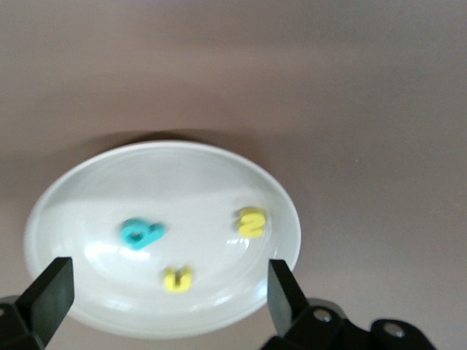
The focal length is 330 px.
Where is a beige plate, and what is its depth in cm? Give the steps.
Location: (65, 205)
Edge pixels: (24, 240), (300, 240)
Apparent size = 300 - 24 = 276 px
Real size: about 19.8 cm
Distance from the camera = focal length * real size / apparent size = 330 * 19.8 / 276 = 23.7 cm
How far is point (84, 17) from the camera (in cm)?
18.5
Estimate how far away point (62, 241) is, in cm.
25.1
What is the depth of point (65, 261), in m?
0.142
